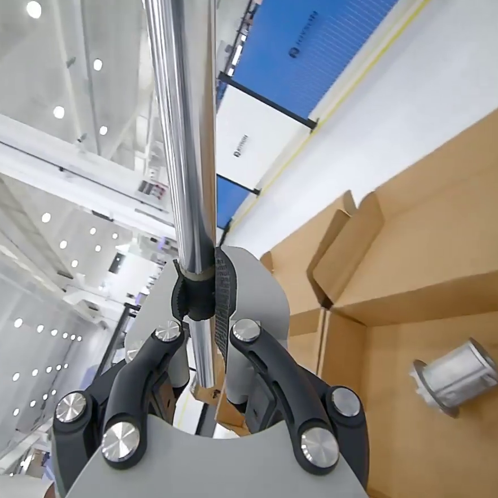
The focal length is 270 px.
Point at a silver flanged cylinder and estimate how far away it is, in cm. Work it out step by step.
Position in the image: (455, 376)
Edges: (421, 398), (486, 351)
Apparent size = √((486 - 421)² + (398 - 351)²) = 80 px
Real size ≈ 6.8 cm
Depth = focal length × real size / apparent size = 270 × 6.8 / 80 = 22.9 cm
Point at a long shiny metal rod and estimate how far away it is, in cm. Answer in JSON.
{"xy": [182, 132], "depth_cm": 8.0}
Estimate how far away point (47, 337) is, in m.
5.763
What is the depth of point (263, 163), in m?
3.628
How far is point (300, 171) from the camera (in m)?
2.854
